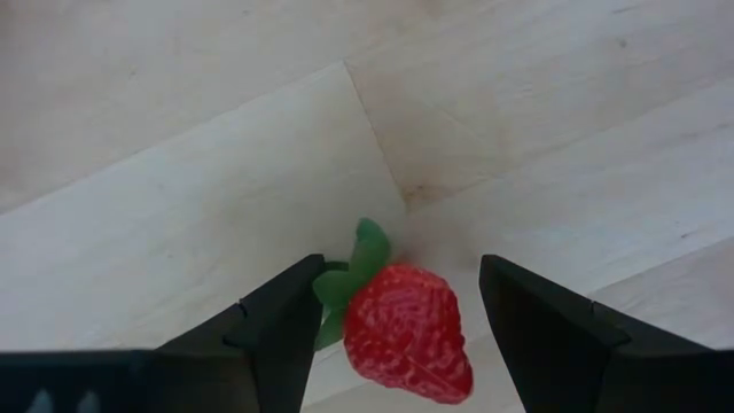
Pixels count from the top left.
Q1. wrist view, how much up or down to line the jaws with the red toy strawberry seen at [407, 334] in metres?
A1. Down by 0.002 m.

